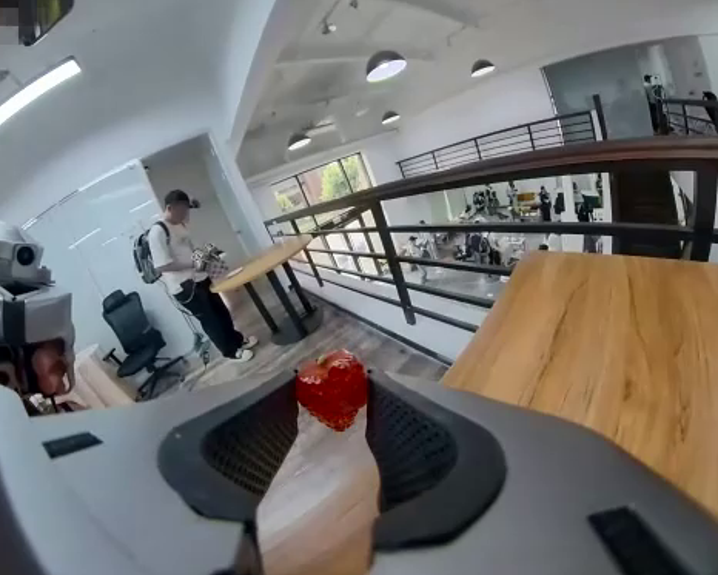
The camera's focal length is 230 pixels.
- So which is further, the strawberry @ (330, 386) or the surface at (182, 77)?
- the surface at (182, 77)
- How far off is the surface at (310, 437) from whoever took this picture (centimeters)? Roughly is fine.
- 100 centimeters
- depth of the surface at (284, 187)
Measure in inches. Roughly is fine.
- 155 inches
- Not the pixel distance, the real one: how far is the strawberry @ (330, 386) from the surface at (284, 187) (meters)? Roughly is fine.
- 4.49 meters
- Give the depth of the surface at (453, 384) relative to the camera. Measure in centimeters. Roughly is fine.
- 33 centimeters
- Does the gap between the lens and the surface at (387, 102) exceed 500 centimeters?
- no
